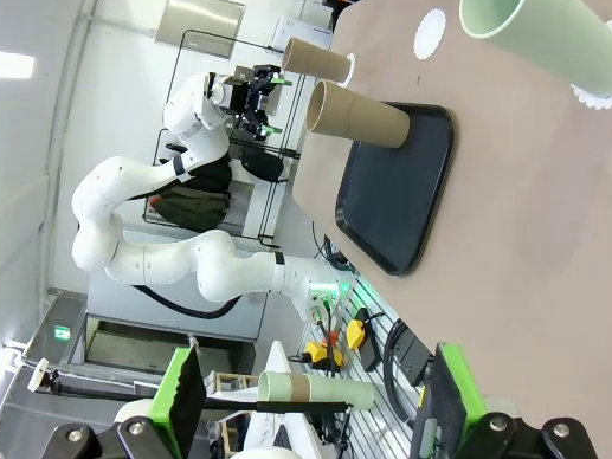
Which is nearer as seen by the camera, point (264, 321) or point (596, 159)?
point (596, 159)

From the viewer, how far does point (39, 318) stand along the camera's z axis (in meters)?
4.167

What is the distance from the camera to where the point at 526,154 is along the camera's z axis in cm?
42.8

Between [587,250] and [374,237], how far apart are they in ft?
1.404

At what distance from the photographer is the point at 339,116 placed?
2.074ft

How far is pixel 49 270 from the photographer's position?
4385mm

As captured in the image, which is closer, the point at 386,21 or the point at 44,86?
the point at 386,21

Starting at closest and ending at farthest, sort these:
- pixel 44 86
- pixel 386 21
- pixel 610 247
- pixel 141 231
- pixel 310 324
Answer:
pixel 610 247, pixel 386 21, pixel 310 324, pixel 44 86, pixel 141 231

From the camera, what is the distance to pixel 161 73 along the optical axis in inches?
162.44

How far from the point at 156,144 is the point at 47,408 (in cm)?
283.5

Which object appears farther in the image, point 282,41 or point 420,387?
point 282,41

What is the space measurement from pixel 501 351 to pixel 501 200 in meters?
0.171

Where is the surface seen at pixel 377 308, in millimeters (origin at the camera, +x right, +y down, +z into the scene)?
(167, 185, 985)

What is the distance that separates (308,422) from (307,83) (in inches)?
157.56

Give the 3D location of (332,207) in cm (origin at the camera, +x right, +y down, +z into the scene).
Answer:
(5.9, -4.9, 96.3)

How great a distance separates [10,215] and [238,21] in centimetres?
295.5

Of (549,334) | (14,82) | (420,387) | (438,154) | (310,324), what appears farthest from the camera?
(14,82)

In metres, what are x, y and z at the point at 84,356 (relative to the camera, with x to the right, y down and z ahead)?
(-2.853, 1.626, 4.849)

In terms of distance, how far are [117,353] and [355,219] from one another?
519.0 cm

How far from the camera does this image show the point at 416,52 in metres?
0.697

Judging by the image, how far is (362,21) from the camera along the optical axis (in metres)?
0.971

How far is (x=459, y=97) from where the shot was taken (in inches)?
22.17

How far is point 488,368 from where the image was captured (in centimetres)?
42.6
